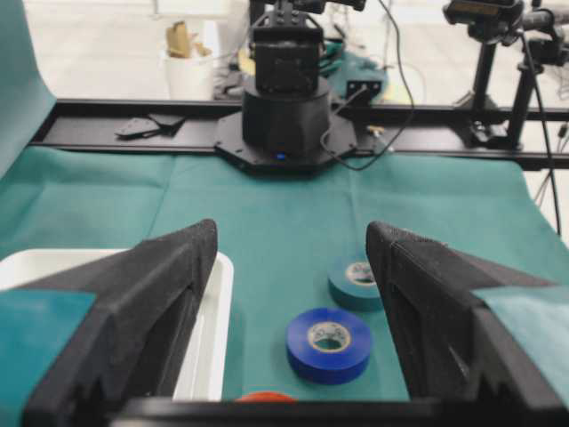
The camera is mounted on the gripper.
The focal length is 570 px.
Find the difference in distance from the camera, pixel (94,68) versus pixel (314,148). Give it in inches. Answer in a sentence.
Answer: The gap is 95.8 inches.
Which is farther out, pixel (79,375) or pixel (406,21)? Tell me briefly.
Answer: pixel (406,21)
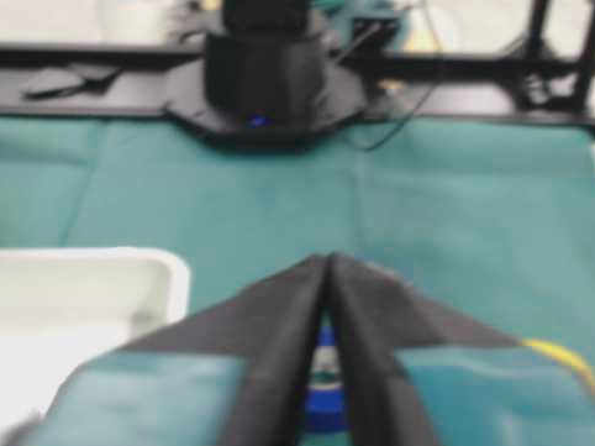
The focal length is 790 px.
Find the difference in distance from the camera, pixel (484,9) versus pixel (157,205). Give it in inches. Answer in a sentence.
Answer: The gap is 100.9 inches.
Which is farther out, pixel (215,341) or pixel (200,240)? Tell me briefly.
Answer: pixel (200,240)
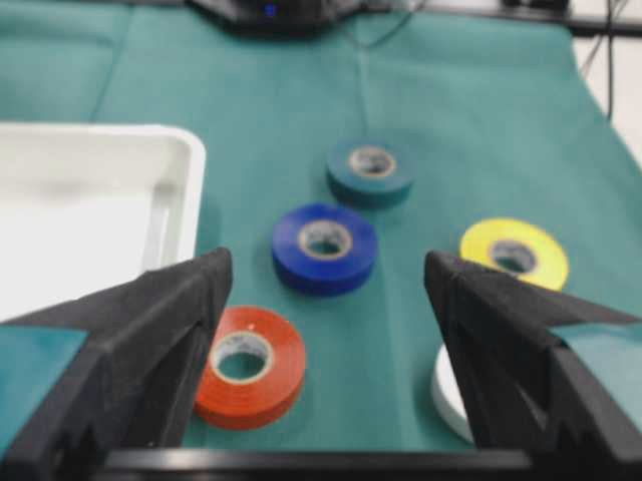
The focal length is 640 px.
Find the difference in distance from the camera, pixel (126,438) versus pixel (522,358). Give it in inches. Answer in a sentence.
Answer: The gap is 0.9 inches.
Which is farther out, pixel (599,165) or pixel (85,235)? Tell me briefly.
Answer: pixel (599,165)
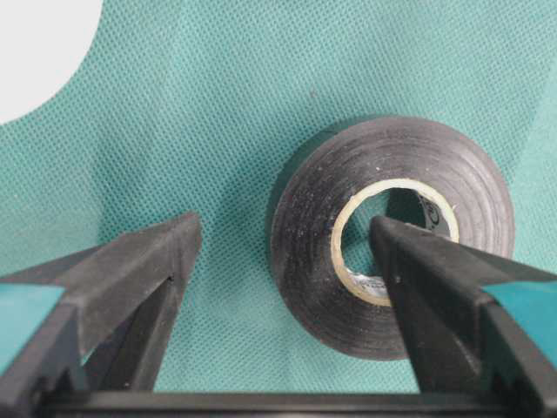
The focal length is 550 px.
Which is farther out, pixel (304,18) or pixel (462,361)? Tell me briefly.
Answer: pixel (304,18)
